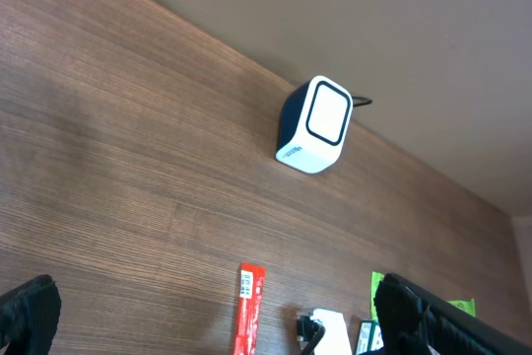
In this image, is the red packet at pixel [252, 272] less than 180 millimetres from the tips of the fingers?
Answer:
No
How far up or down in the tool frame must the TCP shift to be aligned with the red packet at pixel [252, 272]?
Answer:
Down by 223 millimetres
